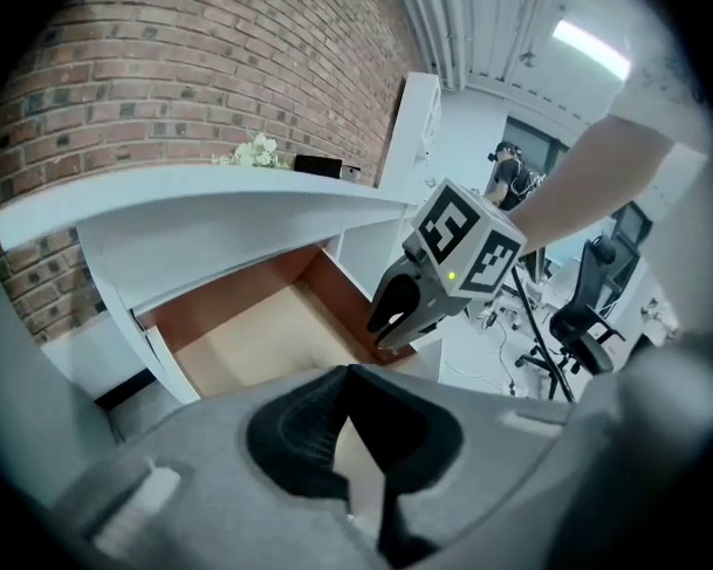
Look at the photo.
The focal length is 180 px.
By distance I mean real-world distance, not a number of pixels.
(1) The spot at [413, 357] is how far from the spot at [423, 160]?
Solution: about 2207 mm
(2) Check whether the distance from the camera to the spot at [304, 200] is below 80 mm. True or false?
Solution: false
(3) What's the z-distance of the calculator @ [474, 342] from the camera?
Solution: I can't see the calculator here.
